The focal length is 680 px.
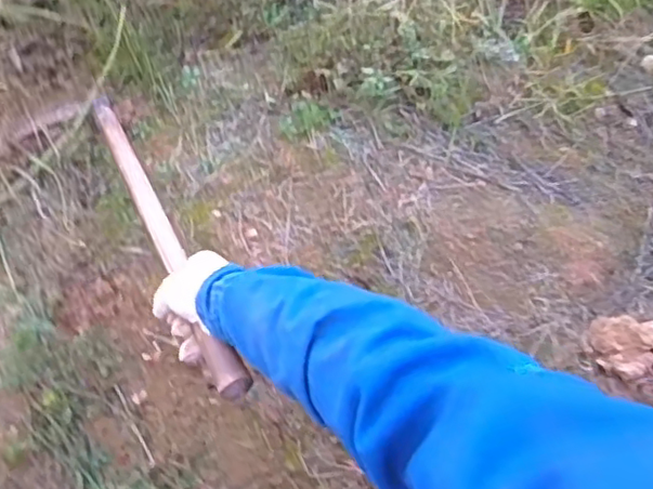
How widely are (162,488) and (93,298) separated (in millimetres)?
254

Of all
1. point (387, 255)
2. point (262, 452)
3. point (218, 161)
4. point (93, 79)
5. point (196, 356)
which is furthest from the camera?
point (93, 79)

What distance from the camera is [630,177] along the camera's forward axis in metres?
0.914

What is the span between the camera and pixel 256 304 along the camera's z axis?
59.2 centimetres

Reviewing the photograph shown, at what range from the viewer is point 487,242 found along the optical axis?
0.839 m

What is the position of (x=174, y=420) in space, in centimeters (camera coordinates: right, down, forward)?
(-17.5, 20.4, 79.2)

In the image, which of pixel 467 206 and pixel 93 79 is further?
pixel 93 79

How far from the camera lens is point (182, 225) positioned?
89.8cm

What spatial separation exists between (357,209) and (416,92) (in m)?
0.206

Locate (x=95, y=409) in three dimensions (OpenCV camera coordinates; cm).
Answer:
(-26.9, 19.3, 80.0)

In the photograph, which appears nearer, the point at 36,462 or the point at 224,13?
the point at 36,462

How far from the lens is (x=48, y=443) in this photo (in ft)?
2.572

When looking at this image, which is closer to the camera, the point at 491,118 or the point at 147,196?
the point at 147,196

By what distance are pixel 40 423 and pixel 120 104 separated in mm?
464

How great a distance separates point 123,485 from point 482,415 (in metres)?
0.538

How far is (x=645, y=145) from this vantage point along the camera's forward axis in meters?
0.942

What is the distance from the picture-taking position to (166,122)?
0.970 m

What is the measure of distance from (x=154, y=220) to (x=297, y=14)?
1.516ft

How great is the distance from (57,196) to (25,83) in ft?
0.667

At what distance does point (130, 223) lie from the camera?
2.971ft

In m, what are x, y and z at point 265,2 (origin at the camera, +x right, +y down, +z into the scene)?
(-0.096, -0.383, 1.078)

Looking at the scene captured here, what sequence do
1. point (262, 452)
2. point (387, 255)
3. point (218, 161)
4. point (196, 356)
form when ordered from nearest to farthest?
point (196, 356)
point (262, 452)
point (387, 255)
point (218, 161)

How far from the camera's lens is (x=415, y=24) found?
3.187ft
